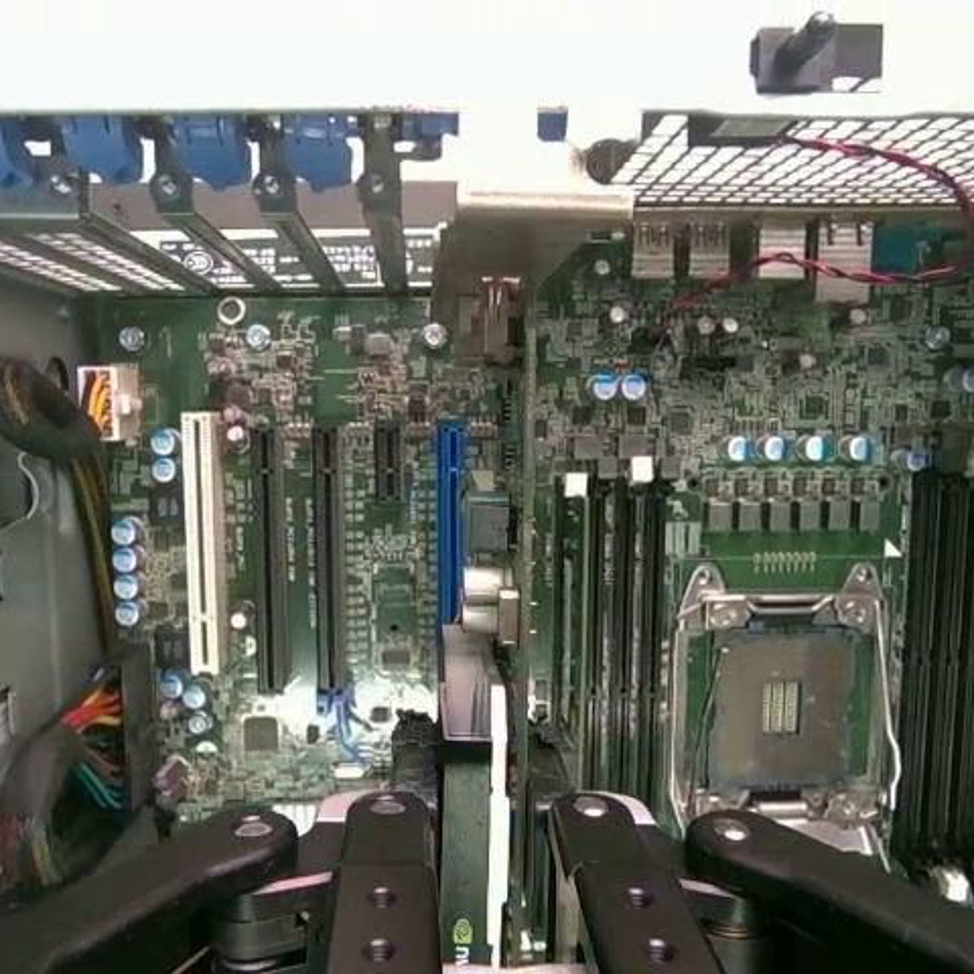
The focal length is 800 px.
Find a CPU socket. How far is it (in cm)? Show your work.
Pixel: (784, 701)
Edge pixels: (668, 711), (891, 711)
Span in pixels = 891 − 668 = 223 px
Real span ≈ 7.9 cm
Depth = focal length × real span ÷ span in pixels = 800 × 7.9 ÷ 223 = 28.3 cm
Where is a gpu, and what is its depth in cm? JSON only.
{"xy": [477, 780], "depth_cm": 12.7}
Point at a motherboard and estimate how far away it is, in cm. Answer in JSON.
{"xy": [380, 406], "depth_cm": 26.8}
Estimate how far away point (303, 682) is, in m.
0.276
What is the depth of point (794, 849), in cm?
9.5
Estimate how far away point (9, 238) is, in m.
0.173
